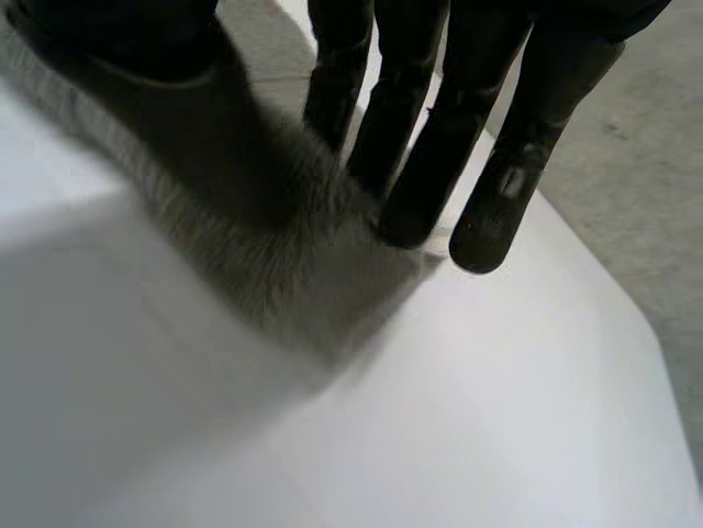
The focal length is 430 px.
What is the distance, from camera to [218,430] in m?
0.12

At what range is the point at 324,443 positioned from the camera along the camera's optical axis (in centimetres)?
13.9

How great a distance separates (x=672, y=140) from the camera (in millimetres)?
489

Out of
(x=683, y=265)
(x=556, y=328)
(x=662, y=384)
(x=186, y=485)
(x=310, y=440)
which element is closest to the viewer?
(x=186, y=485)

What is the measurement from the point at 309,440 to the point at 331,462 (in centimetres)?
1.0

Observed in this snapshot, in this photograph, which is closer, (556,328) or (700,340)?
(556,328)

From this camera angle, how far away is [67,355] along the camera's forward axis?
104 millimetres

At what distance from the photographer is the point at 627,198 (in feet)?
1.73

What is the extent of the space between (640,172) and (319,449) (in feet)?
1.79

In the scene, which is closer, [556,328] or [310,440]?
[310,440]

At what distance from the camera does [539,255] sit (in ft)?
1.31

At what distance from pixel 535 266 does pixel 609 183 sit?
24.6 cm

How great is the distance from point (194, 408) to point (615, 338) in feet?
1.40

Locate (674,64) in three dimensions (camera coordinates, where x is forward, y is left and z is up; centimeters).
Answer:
(46.5, -35.5, 21.2)

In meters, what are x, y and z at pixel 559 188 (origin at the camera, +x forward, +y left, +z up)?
(0.560, -0.275, 0.093)

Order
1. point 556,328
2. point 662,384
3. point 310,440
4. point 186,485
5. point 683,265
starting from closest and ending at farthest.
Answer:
point 186,485 < point 310,440 < point 556,328 < point 662,384 < point 683,265

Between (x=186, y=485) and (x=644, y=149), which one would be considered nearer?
(x=186, y=485)

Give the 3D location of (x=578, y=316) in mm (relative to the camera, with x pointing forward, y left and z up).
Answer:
(381, -204, -49)

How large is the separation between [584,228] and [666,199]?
3.61 inches

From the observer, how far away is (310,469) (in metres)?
0.13

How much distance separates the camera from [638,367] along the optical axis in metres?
0.42

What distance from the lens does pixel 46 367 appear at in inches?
3.97

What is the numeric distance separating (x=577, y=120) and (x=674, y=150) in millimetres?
110
